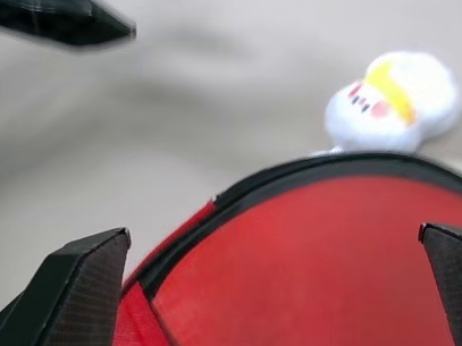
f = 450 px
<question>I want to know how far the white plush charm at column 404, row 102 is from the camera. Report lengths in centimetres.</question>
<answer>It's 23.0 centimetres away.</answer>
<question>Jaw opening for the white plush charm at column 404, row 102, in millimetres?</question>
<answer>Somewhere near 66 millimetres.</answer>
